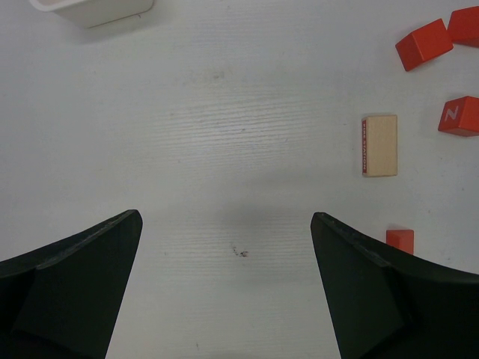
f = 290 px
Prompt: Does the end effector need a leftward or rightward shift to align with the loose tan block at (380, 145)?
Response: right

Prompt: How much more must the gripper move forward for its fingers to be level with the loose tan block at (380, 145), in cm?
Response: 12.8

